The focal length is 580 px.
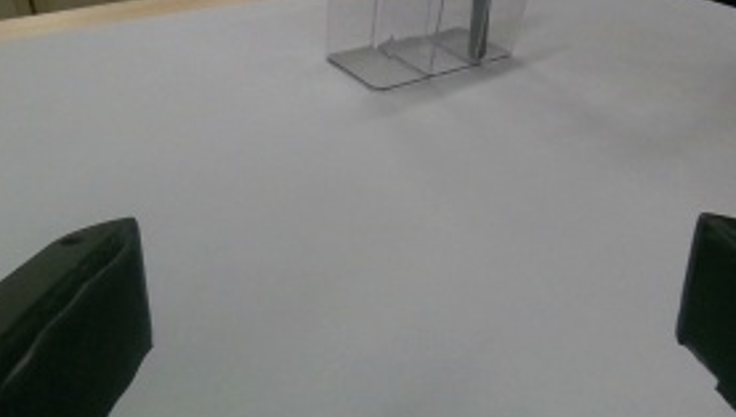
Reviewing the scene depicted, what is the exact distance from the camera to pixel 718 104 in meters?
0.38

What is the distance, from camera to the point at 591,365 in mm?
201

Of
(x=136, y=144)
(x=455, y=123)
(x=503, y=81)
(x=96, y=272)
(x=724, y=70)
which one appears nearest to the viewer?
(x=96, y=272)

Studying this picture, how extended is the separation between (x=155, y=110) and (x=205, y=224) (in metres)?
0.10

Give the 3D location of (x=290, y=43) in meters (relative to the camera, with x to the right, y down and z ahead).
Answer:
(-0.053, -0.112, 0.390)

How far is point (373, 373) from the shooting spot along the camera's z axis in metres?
0.19

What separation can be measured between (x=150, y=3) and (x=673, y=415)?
47.2cm

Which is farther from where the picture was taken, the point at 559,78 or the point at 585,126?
the point at 559,78

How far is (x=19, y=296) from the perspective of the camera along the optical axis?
0.07m

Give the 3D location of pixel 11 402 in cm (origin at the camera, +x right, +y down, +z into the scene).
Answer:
(-3.6, 2.0, 5.8)

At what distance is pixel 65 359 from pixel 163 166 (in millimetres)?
213

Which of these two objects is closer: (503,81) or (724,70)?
(503,81)

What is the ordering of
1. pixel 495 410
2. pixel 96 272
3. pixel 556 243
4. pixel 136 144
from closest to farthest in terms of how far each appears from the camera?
pixel 96 272
pixel 495 410
pixel 556 243
pixel 136 144

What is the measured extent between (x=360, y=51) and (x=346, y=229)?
0.14m

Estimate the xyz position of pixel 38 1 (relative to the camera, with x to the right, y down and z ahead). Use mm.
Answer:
(-777, -488, 1327)

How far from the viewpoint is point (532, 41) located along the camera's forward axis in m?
0.44

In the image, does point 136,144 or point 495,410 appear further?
point 136,144

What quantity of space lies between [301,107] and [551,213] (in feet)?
0.48

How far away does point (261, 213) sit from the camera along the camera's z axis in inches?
9.73

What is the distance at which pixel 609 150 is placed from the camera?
320 mm

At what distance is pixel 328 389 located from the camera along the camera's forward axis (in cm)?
18.2

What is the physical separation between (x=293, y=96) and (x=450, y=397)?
206 millimetres

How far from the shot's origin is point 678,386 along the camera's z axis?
0.647 feet
